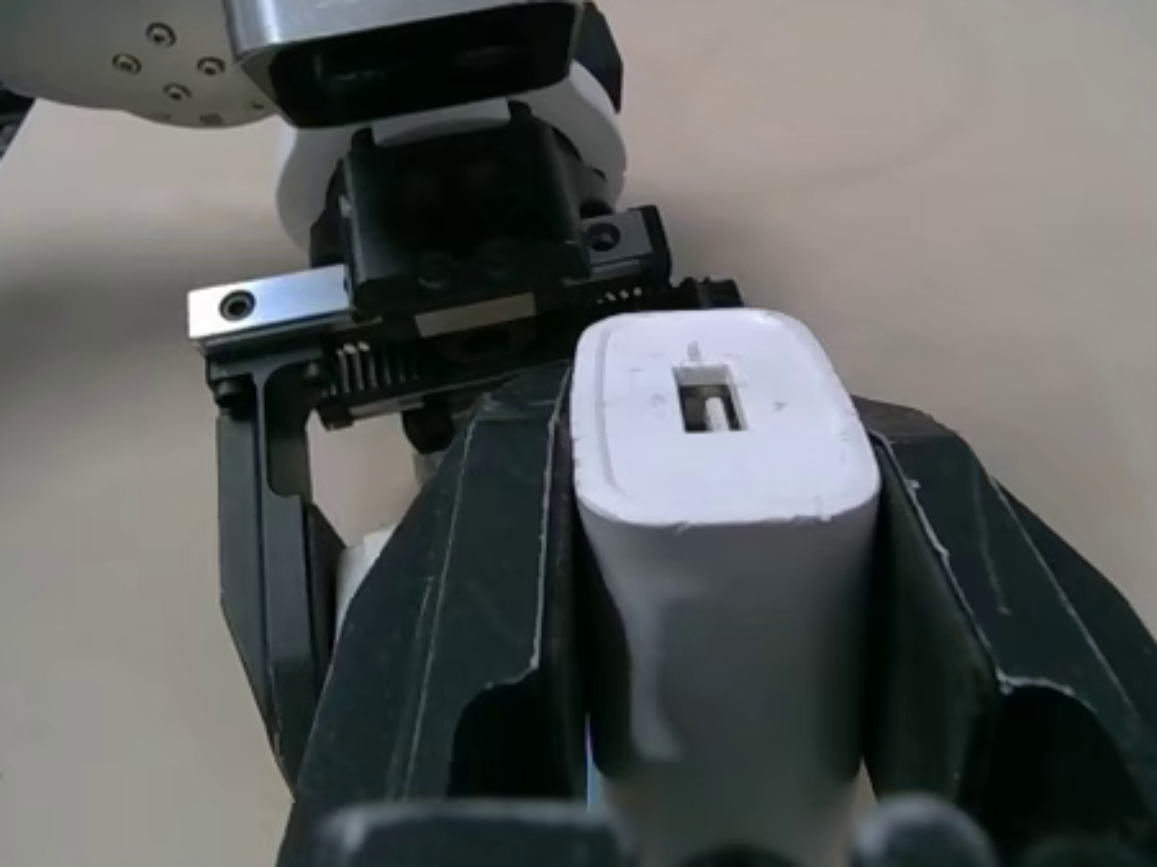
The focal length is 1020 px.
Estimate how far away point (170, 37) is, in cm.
21.4
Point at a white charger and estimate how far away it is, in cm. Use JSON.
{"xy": [724, 465], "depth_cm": 7.1}
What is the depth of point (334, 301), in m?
0.154
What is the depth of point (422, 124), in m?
0.161
